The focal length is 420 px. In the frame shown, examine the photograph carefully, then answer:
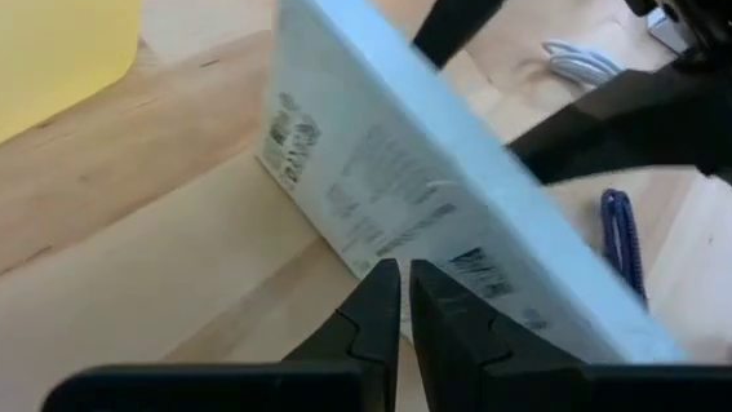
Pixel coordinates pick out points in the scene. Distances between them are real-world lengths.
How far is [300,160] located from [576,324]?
9.3 cm

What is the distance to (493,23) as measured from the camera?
0.811 ft

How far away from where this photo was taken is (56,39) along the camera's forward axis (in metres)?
0.11

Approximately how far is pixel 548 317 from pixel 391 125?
6.1cm

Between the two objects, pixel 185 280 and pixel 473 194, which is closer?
pixel 473 194

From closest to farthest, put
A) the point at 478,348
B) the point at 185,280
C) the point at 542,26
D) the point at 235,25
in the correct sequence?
the point at 478,348
the point at 185,280
the point at 235,25
the point at 542,26

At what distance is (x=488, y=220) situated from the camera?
9.7cm

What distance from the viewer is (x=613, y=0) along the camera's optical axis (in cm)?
31.2

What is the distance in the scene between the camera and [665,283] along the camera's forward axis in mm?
221

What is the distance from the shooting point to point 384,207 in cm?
12.2

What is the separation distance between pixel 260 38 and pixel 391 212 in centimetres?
11.0

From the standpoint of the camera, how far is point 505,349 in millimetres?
61

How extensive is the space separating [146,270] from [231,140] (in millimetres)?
56

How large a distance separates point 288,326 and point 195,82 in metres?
0.10

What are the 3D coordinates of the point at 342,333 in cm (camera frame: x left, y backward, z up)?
(0.4, -6.6, -2.0)

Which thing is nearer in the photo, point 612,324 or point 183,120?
point 612,324

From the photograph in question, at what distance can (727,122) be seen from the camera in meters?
0.10

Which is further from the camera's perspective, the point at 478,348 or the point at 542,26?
the point at 542,26

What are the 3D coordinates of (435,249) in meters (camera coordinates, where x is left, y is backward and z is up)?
(-0.019, -0.117, -0.012)

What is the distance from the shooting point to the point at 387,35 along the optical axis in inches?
3.97

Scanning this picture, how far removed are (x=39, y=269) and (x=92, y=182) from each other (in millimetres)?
30

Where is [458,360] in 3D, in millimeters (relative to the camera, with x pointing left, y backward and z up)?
(-15, -66, -24)

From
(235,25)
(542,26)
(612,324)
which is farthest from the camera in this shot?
(542,26)
